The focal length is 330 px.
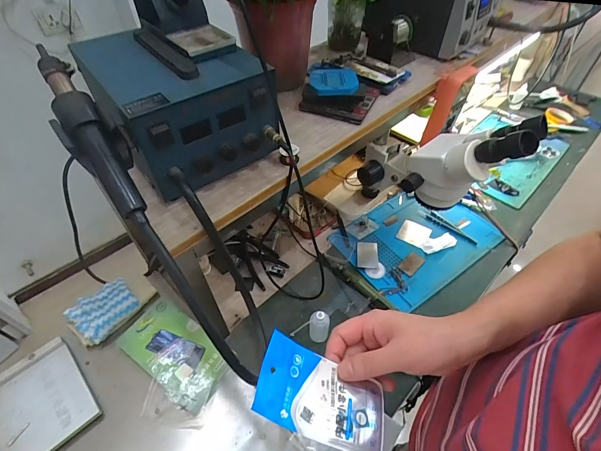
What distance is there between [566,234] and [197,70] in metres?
1.95

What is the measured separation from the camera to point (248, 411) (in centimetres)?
52.0

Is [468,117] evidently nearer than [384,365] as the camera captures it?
No

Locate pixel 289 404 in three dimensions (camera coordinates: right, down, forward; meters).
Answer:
(-0.009, 0.148, 0.276)

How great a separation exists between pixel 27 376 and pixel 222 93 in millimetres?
548

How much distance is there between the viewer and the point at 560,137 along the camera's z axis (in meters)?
0.97

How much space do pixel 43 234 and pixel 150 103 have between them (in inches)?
52.27

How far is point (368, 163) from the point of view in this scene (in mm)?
721

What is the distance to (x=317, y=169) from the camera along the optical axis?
53.1 cm

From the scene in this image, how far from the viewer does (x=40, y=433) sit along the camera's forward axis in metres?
0.49

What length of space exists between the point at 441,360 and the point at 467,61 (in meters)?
0.66

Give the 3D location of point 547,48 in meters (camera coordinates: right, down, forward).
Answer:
(0.822, -0.589, 1.109)

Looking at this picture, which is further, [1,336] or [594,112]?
[1,336]

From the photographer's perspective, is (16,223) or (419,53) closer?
(419,53)

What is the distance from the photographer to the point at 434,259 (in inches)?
28.73

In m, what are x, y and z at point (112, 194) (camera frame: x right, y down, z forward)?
(-0.195, -0.032, 0.347)

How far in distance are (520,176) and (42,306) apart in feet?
5.98

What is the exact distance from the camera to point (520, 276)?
362 mm

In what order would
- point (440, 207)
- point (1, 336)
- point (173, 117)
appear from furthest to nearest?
point (1, 336), point (440, 207), point (173, 117)

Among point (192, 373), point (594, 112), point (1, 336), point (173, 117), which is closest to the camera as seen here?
point (173, 117)

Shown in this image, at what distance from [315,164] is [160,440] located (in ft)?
1.56

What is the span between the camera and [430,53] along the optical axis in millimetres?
753

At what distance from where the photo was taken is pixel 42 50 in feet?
1.18
